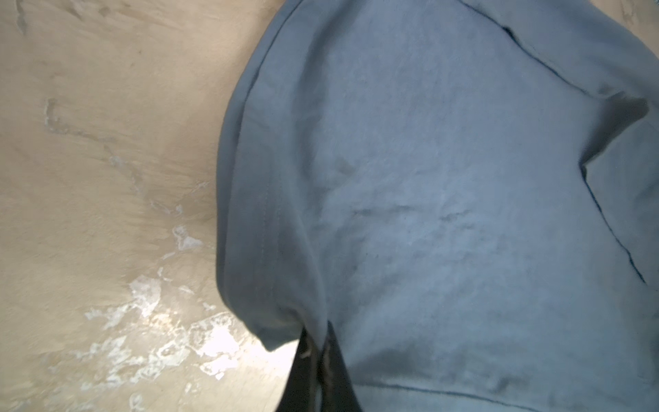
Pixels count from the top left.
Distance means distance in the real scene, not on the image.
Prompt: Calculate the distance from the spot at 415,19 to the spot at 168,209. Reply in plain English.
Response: The distance of the spot at 415,19 from the spot at 168,209 is about 222 mm.

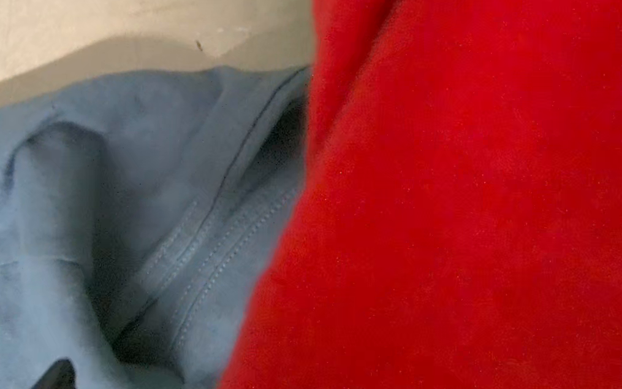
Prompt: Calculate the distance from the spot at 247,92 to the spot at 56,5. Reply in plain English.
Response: The distance of the spot at 247,92 from the spot at 56,5 is about 97 mm.

